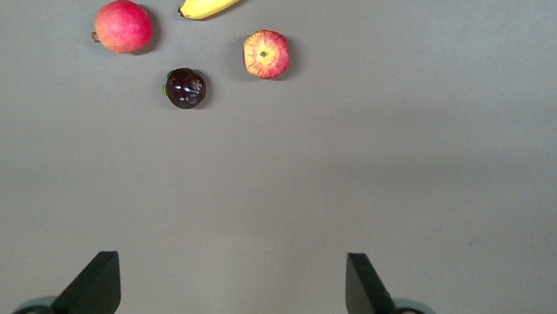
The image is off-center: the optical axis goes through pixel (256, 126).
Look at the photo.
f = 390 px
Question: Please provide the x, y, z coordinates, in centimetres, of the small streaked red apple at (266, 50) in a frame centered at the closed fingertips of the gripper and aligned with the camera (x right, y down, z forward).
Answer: (2.3, -16.8, 36.9)

